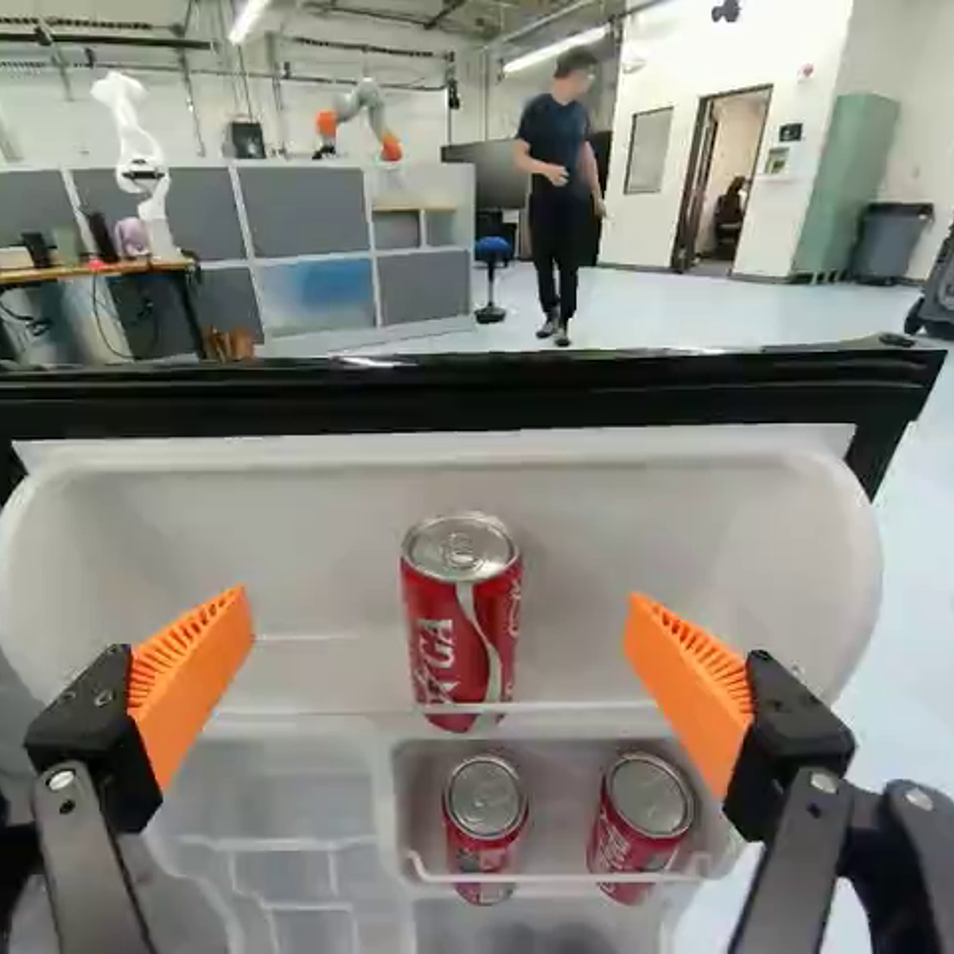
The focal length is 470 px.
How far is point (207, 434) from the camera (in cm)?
22.4
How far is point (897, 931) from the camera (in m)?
0.09
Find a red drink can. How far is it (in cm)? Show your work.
Pixel: (462, 565)
Opposite edges: (462, 515), (462, 702)
Size in pixels = 702 - 515 = 187 px
Actual size ≈ 8.9 cm
Depth = focal length · actual size / size in pixels = 470 · 8.9 / 187 = 22.4 cm
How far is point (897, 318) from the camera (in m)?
3.97
